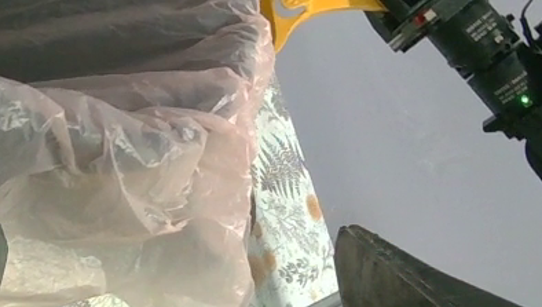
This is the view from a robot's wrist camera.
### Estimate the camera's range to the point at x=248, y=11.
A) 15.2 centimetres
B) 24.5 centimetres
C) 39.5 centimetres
B) 24.5 centimetres

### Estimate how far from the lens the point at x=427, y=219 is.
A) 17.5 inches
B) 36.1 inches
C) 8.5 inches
B) 36.1 inches

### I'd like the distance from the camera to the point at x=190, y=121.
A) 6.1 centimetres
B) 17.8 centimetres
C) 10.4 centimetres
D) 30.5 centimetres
B) 17.8 centimetres

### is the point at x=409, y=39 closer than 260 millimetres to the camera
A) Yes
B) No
B) No

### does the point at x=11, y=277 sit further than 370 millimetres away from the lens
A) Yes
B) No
B) No

